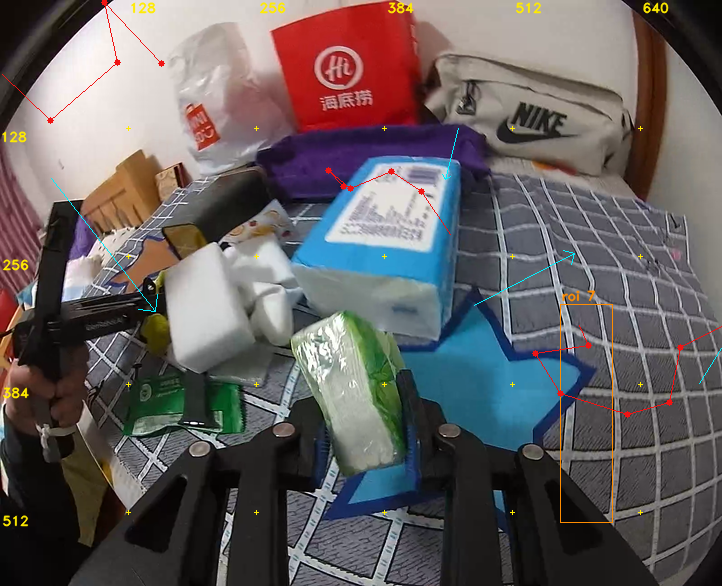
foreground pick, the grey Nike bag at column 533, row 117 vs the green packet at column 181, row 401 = green packet
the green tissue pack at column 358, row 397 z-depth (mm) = 90
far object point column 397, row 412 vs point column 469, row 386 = point column 469, row 386
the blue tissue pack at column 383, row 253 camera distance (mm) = 150
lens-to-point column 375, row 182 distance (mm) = 202
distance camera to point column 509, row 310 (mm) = 175
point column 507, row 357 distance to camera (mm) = 153
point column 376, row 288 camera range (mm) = 150
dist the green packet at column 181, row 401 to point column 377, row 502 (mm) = 151
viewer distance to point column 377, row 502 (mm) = 113
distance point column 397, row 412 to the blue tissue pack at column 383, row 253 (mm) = 88
